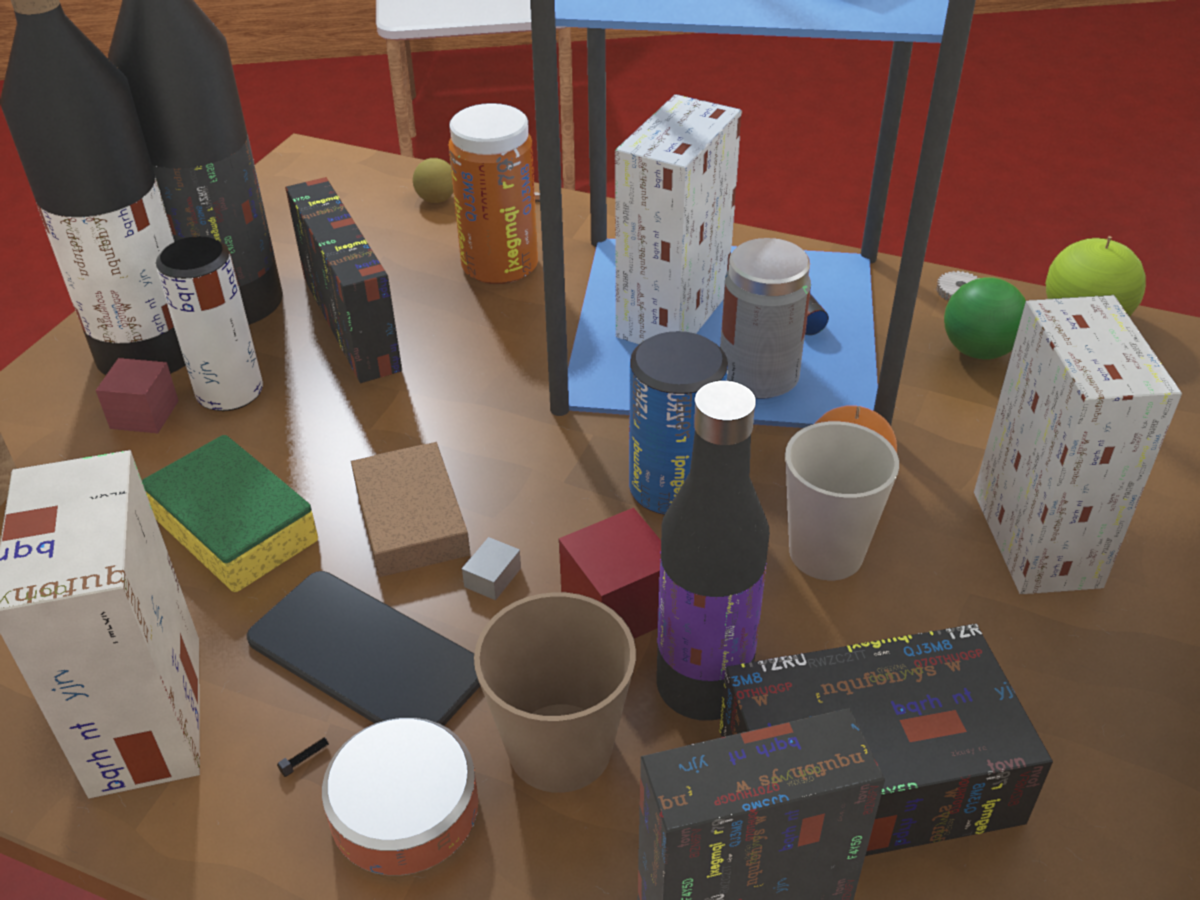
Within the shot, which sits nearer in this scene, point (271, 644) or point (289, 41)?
point (271, 644)

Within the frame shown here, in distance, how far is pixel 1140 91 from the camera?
3.38 metres

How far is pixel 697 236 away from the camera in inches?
37.73

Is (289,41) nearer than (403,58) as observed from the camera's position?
No

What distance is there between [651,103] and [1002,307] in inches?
100.19

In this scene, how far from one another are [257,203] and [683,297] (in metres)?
0.36

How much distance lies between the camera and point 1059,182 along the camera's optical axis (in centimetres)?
302.1

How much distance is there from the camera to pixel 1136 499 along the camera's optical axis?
0.77 m

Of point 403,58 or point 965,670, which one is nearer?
point 965,670

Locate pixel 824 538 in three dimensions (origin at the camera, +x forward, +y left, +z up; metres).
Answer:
(0.798, -0.147, -0.058)

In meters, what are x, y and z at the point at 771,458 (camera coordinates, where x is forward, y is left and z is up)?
(0.923, -0.130, -0.006)

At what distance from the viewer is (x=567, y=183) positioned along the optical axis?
9.688 ft

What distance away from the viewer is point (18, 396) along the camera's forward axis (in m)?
0.99

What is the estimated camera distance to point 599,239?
44.70 inches

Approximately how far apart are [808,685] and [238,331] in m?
0.51

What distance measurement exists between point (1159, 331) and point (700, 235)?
40.8 cm

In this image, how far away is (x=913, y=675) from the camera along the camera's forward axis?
69.2cm
